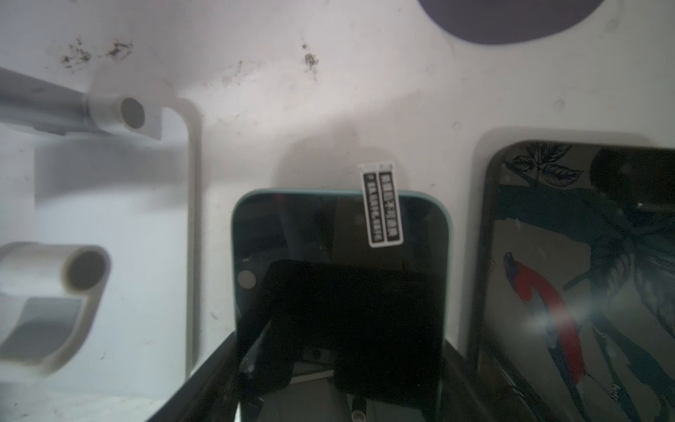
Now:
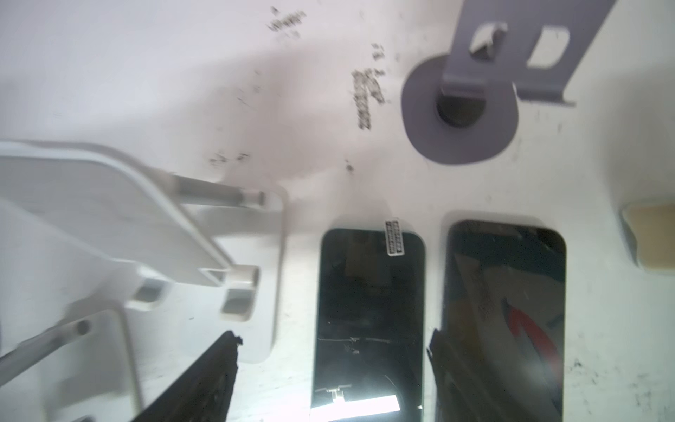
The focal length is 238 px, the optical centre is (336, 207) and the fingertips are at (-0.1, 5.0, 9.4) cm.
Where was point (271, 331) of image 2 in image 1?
[187, 346]
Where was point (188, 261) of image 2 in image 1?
out of view
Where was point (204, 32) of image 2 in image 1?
out of view
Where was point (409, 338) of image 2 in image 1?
[420, 370]
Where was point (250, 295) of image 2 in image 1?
[69, 310]
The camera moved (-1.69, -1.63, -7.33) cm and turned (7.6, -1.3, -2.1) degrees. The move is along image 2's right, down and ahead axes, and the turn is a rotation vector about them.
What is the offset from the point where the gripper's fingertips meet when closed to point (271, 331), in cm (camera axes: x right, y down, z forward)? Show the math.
Match in image 1: (187, 346)
Lens distortion: small
Without the rotation = (187, 346) rotated by (-7.6, 1.3, 2.1) degrees = (175, 383)
Disparity in x = 175 - 271 = -96 px
Pixels from centre = 175 - 336 = -161 px
Depth = (focal length * move right - pixels from centre * move ahead) / disparity = (238 * (-1.69) - (-161) * (-7.33)) / (-96) = (-402.22 - 1180.13) / (-96) = -1582.35 / (-96) = 16.5 cm
Right of the camera ~ -4.5 cm
Down from the camera ~ 8.1 cm
Offset = (right, down, depth) - fingertips = (-4.5, 8.1, 16.5) - (-0.1, 5.0, 9.4) = (-4.4, 3.1, 7.1) cm
Between the fingers? no
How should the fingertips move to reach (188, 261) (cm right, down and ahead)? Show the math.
Match in image 1: out of view, so can't triangulate
Depth by eye ~ 10.2 cm
Right of the camera = (x - centre x) * depth / focal length = (188 - 336) * 10.2 / 238 = -6.3 cm
Down from the camera = (y - centre y) * depth / focal length = (261 - 207) * 10.2 / 238 = 2.3 cm
Offset = (right, down, depth) - fingertips = (-6.3, 2.3, 10.2) - (-0.1, 5.0, 9.4) = (-6.2, -2.7, 0.8) cm
Between the fingers? no
